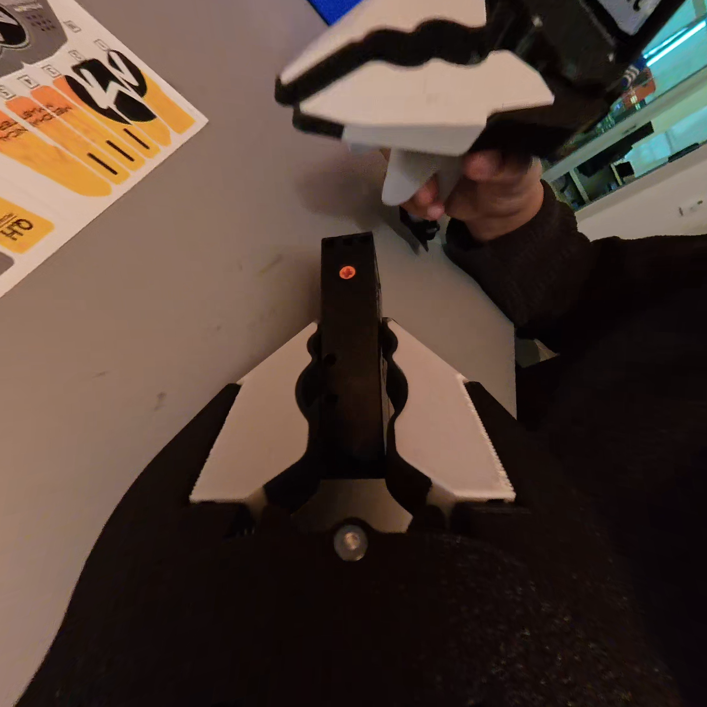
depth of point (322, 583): 2 inches
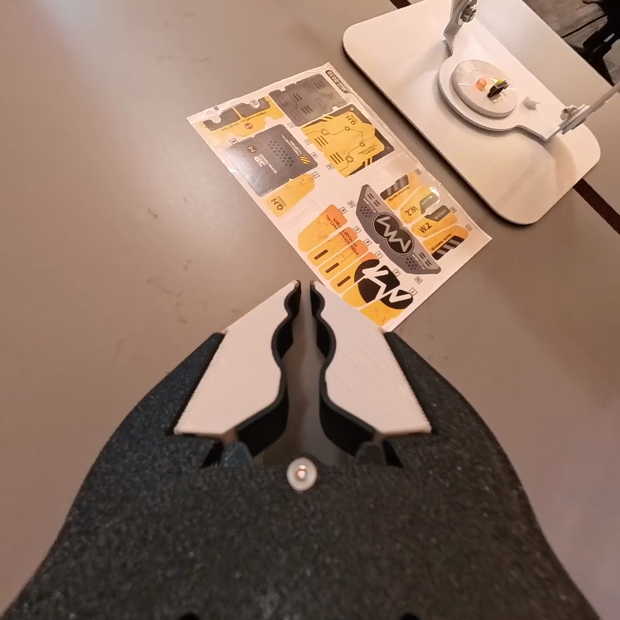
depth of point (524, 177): 8 inches
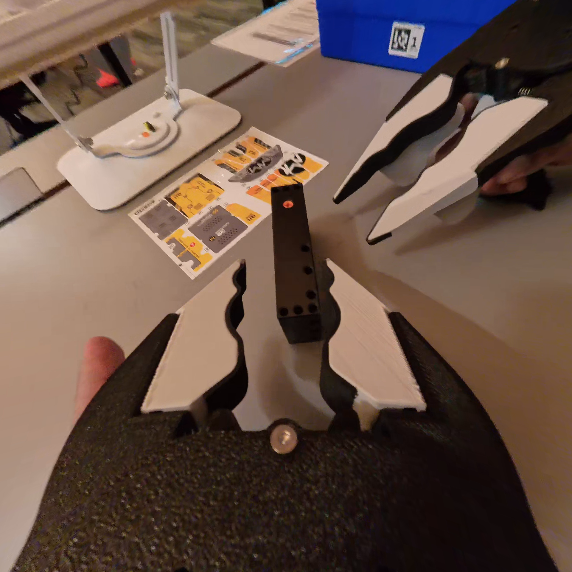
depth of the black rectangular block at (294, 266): 6 inches
